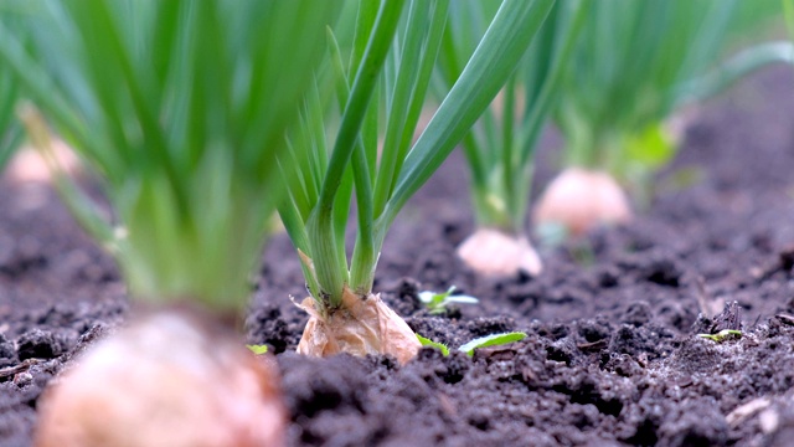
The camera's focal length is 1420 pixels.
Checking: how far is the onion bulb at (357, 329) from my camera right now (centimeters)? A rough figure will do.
Around 50 cm.

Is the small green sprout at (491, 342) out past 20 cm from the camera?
yes

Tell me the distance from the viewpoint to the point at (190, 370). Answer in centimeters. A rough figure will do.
It's 39 cm away.

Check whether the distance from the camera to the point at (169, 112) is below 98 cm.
yes

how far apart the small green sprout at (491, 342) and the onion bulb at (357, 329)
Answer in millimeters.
It's about 49 mm.

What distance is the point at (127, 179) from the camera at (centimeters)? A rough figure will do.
It's 41 cm away.

